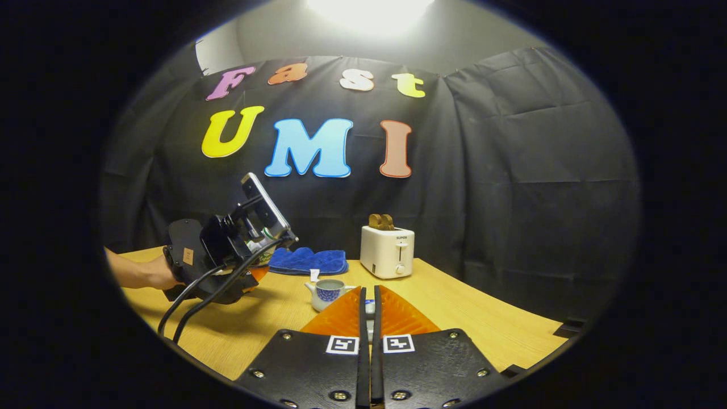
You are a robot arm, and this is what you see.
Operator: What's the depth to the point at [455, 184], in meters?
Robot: 0.704
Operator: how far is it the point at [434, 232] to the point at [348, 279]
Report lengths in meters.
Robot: 0.445
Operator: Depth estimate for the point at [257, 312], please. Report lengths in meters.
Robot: 0.256
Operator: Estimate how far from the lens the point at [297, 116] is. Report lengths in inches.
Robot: 27.0
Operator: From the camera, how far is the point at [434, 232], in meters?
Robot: 0.743
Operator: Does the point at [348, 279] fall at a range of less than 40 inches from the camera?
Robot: Yep
